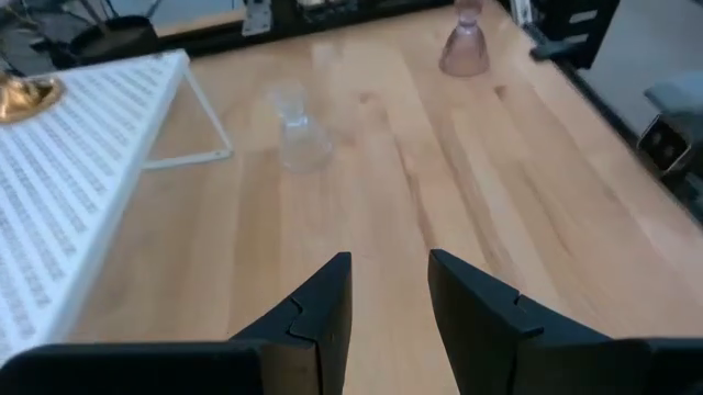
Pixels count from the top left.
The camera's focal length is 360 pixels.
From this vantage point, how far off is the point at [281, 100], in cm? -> 37.6 centimeters
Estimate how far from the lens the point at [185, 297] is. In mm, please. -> 335 millimeters
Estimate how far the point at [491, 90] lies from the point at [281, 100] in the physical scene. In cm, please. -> 27.0 centimeters
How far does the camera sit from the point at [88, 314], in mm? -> 339 millimeters
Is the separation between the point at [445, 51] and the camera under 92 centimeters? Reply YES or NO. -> YES
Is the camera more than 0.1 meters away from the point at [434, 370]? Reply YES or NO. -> YES
